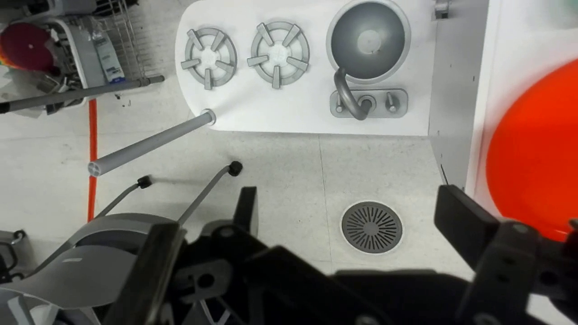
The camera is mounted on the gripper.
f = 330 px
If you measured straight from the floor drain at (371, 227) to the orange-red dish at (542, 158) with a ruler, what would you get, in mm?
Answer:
1050 mm
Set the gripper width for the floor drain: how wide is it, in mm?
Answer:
232 mm
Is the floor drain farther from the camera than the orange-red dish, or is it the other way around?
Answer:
the floor drain
